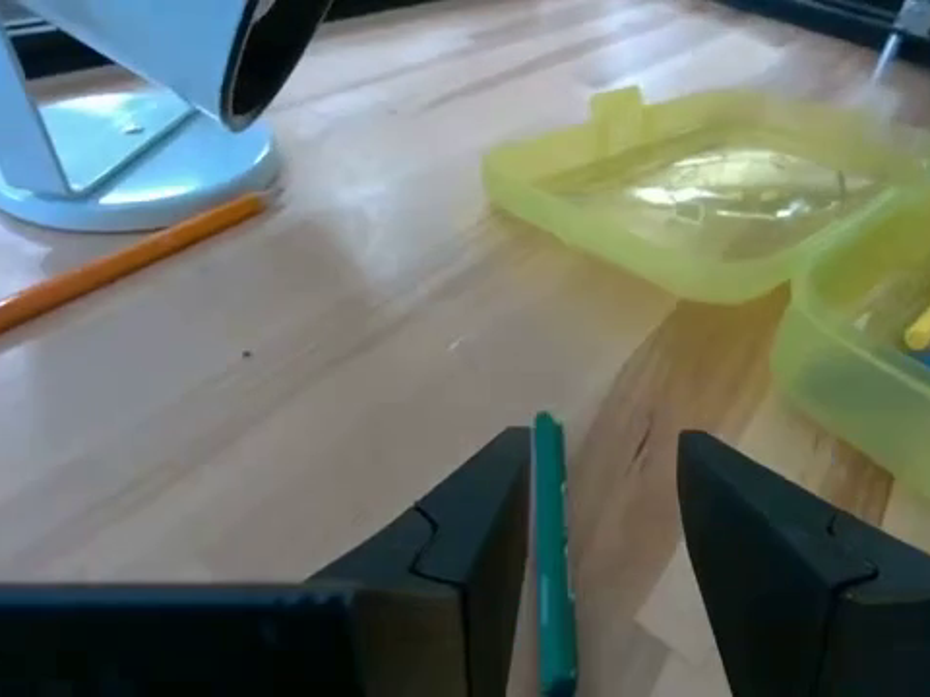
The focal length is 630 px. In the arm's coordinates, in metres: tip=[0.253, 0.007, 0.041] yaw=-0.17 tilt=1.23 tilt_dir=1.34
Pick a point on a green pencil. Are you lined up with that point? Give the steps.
Green pencil: pixel (551, 562)
Going straight down, the gripper lands at: (564, 603)
Gap right in the picture ≈ -0.004 m
Gap up in the picture ≈ 0.010 m
Picture right, in the arm's axes = (cos(yaw), sin(yaw)) = (cos(-0.17), sin(-0.17)) = (0.986, -0.169)
Picture up, in the arm's axes = (-sin(yaw), cos(yaw)) = (0.169, 0.986)
Move = gap right × picture right + gap up × picture up = -0.004 × (0.986, -0.169) + 0.010 × (0.169, 0.986) = (-0.002, 0.011) m
Target = tip + move = (0.253, 0.007) + (-0.002, 0.011) = (0.251, 0.018) m
Distance to move = √((-0.002)² + 0.011²) = 0.011 m
Lined up (within 0.02 m)? 0.011 < 0.02, so yes
